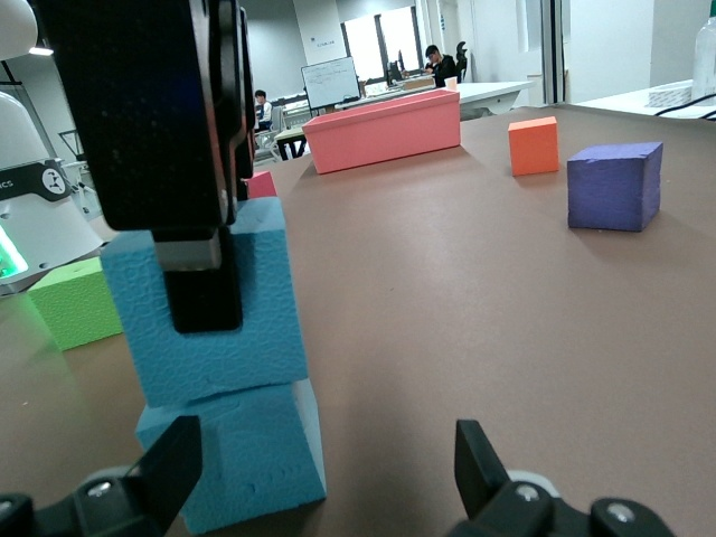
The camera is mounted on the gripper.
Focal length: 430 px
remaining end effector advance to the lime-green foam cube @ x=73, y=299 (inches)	8
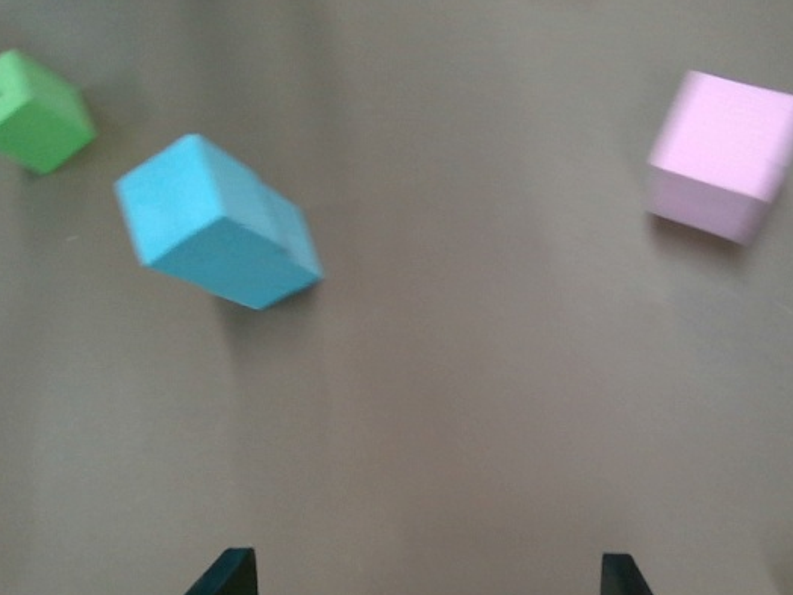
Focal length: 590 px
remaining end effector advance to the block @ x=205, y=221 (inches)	7
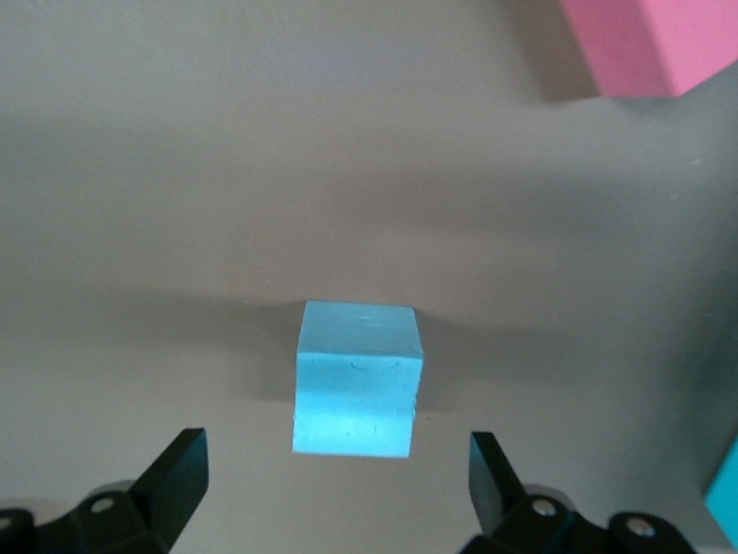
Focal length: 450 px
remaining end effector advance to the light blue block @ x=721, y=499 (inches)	5
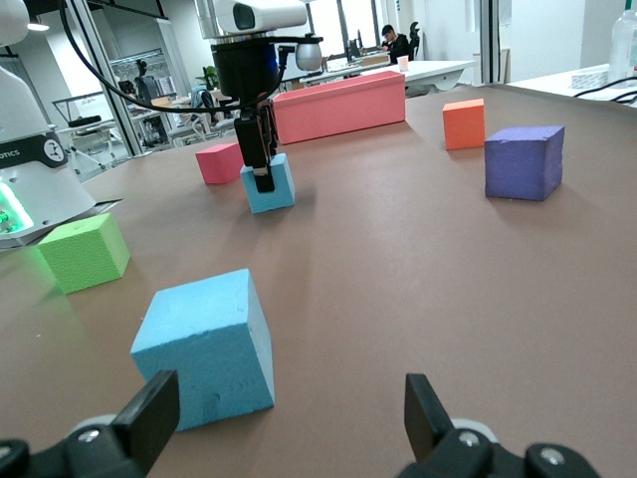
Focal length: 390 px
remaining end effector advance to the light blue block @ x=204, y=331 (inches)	1
